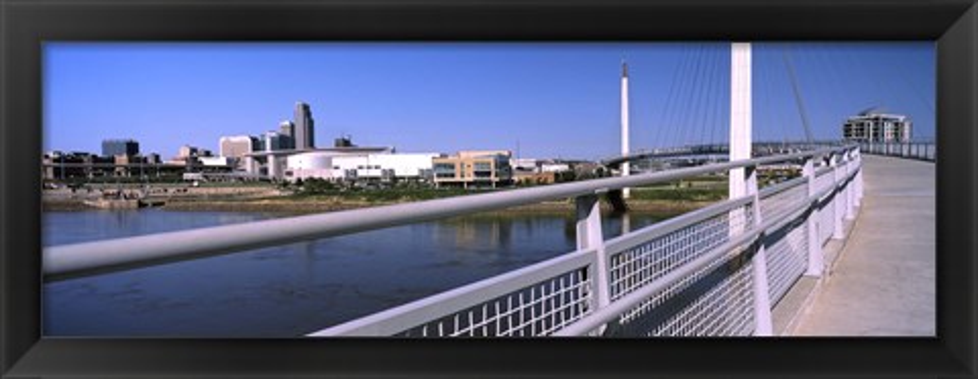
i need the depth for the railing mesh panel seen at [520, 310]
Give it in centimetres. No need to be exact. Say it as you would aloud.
four hundred forty-two centimetres
